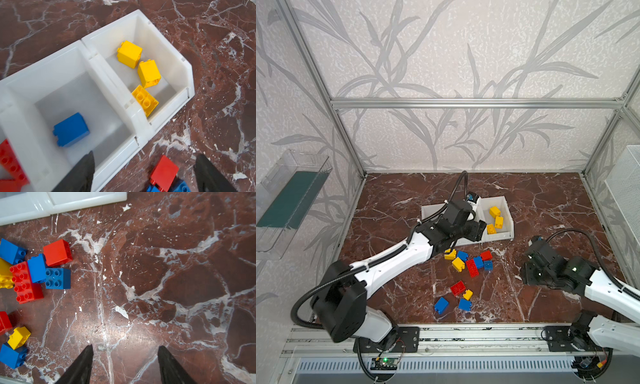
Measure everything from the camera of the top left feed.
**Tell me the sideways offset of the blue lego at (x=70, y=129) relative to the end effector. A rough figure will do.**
108 mm to the left.

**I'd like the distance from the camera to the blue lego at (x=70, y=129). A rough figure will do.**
Around 224 mm.

